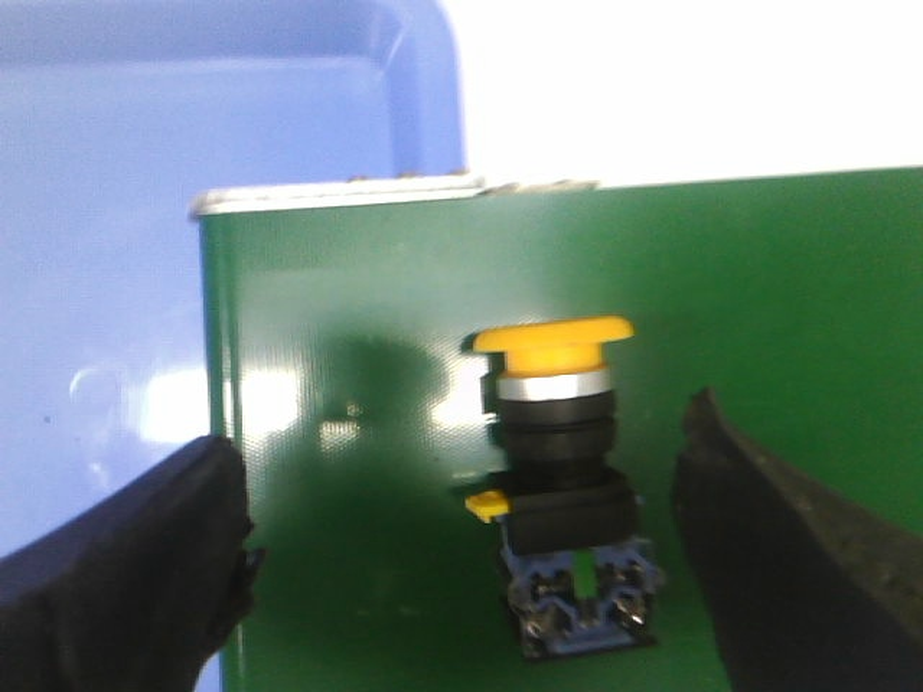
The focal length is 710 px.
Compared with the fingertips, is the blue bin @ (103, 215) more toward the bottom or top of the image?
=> Top
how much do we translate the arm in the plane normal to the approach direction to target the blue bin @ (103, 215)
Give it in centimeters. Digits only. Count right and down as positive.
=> (-11.8, -2.0)
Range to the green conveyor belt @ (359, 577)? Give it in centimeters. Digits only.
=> 17.0
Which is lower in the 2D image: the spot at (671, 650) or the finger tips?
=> The spot at (671, 650)
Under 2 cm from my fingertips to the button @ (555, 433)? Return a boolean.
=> False
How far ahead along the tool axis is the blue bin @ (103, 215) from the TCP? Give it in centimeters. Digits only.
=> 14.0
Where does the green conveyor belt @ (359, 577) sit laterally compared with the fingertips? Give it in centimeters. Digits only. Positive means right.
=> -2.3
